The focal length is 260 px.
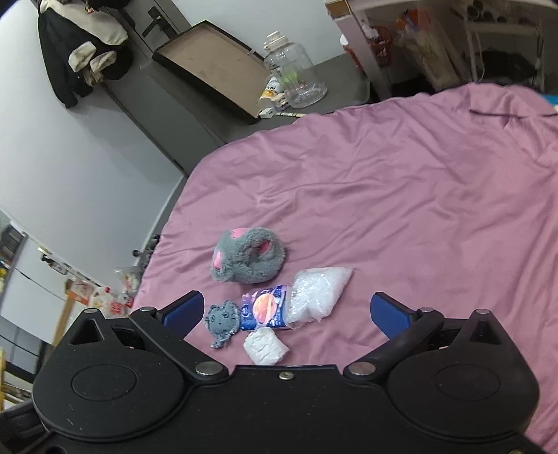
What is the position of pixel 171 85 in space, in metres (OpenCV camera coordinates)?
(-0.338, -0.423, 0.629)

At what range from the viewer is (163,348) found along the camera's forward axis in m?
0.063

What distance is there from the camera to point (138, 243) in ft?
4.533

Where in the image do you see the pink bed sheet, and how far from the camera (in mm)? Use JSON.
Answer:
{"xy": [418, 195], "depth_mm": 298}

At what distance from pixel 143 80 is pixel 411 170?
1.364m

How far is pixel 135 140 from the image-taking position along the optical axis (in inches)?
53.11

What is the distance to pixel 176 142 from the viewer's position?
4.715 feet

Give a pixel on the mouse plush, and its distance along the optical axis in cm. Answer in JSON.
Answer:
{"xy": [247, 258], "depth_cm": 32.7}

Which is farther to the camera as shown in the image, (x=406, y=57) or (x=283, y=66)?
(x=406, y=57)

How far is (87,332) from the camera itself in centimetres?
6.6

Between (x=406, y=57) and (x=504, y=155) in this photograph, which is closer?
(x=504, y=155)

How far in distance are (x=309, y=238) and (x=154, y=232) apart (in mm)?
1389

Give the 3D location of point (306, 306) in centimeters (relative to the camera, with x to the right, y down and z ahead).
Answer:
(2.1, 8.1, 26.8)

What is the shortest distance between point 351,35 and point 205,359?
57.2 centimetres

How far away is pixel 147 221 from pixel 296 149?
4.257 feet

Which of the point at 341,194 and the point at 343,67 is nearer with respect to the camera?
the point at 341,194

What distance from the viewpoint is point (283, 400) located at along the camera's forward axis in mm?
47

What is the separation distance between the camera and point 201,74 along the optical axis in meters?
0.668

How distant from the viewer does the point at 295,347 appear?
0.272 m
